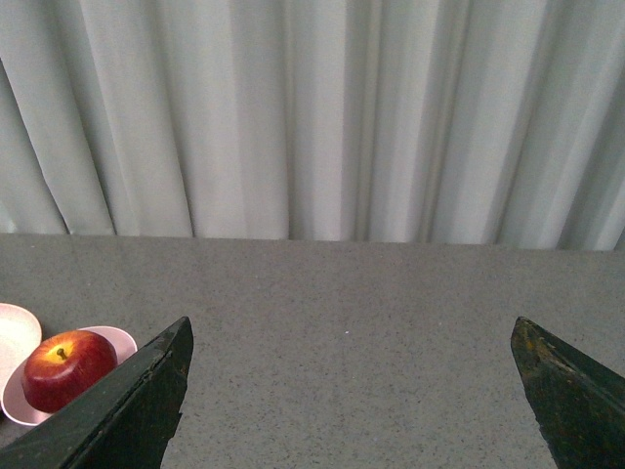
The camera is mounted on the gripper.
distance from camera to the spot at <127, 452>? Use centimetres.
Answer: about 7.2 centimeters
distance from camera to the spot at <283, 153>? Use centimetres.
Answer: about 63.7 centimeters
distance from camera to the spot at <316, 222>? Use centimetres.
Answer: about 70.0 centimeters
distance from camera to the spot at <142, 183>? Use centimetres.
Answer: about 64.1 centimeters
